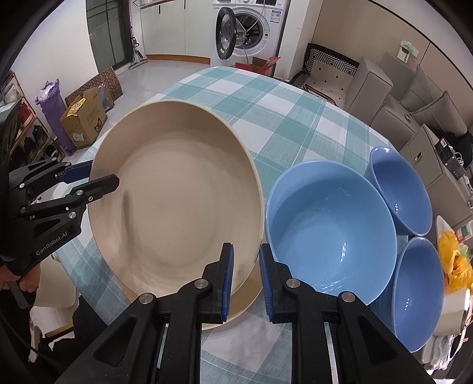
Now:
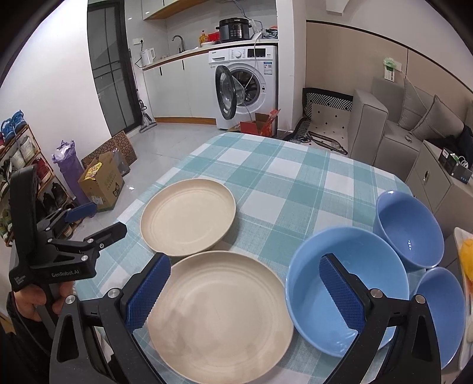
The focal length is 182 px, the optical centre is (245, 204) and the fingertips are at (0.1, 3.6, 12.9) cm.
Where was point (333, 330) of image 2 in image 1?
[318, 274]
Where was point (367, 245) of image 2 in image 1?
[357, 189]
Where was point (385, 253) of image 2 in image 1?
[375, 203]
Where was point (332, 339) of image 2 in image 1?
[317, 282]
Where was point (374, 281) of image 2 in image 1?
[359, 232]
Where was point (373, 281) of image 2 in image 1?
[358, 232]
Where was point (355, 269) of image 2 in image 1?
[340, 215]
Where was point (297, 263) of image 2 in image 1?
[280, 191]
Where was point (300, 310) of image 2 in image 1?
[279, 245]
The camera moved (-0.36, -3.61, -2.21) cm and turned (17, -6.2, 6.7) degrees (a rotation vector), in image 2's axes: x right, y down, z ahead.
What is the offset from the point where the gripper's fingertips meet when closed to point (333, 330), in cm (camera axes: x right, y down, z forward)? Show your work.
Same point in image 1: (318, 274)
Lens distortion: too large to triangulate
Estimated depth ≈ 18.3 cm
Right of the camera ≈ 12.2 cm
Down from the camera ≈ 17.3 cm
Offset = (right, down, depth) - fingertips = (12.2, 17.3, 18.3) - (0.1, 3.6, 12.9) = (12.1, 13.7, 5.4) cm
Would closing now pinch that exact spot? no
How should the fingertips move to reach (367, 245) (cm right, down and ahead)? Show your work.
Same point in image 1: (357, 189)
Lens distortion: too large to triangulate
Estimated depth ≈ 20.8 cm
Right of the camera ≈ 17.1 cm
Down from the camera ≈ 5.7 cm
Offset = (right, down, depth) - fingertips = (17.1, 5.7, 20.8) - (0.1, 3.6, 12.9) = (17.0, 2.1, 7.9) cm
Would closing now pinch that exact spot? no
